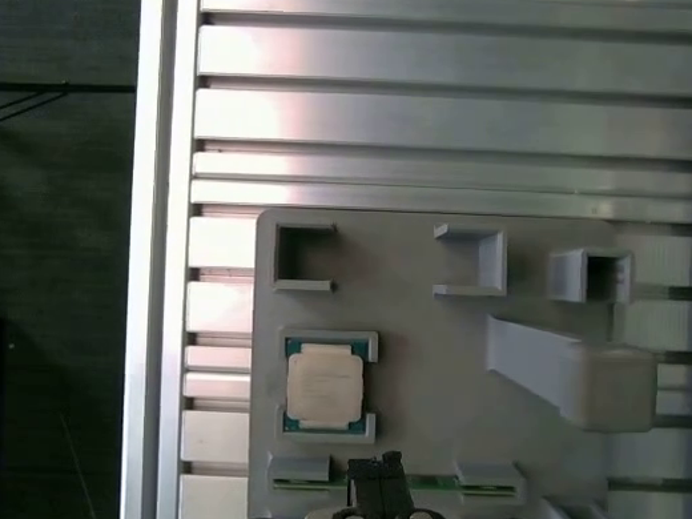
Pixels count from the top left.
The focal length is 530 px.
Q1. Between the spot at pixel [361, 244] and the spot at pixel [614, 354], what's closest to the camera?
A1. The spot at pixel [614, 354]

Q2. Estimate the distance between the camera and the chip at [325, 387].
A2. 30.1cm

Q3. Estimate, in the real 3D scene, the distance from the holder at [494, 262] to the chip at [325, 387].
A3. 11.8cm

